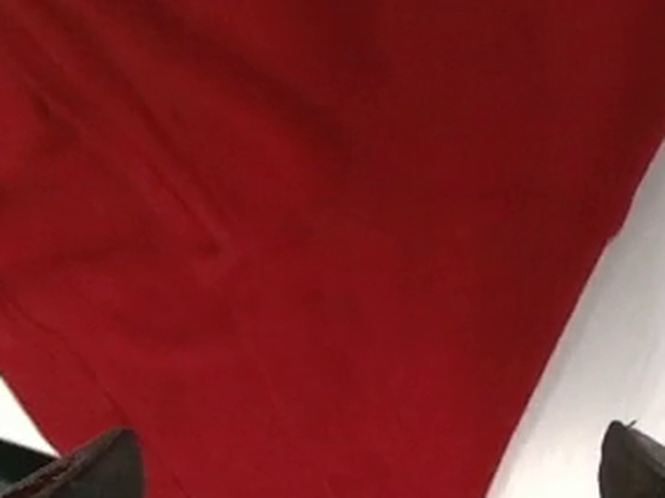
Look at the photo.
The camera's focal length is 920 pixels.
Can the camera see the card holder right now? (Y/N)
N
